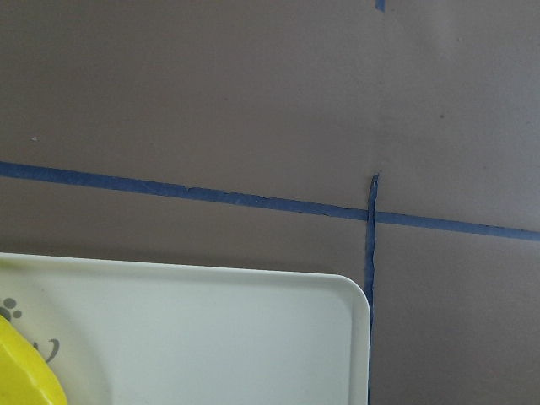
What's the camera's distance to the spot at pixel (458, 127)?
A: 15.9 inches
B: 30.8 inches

A

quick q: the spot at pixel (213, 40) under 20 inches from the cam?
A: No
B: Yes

B

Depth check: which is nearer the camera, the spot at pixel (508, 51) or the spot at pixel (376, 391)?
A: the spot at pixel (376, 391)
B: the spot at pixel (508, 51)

A

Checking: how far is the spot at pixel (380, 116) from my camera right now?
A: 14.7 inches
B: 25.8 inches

A

